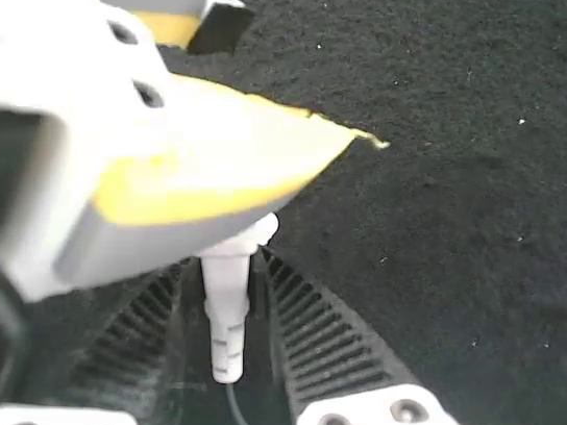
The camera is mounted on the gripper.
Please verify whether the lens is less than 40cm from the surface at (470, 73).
Yes
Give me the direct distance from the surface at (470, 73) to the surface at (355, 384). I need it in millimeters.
145mm
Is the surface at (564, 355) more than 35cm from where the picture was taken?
No
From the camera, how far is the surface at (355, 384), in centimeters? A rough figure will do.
9cm
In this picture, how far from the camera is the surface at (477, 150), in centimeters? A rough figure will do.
18cm
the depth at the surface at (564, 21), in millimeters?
198mm
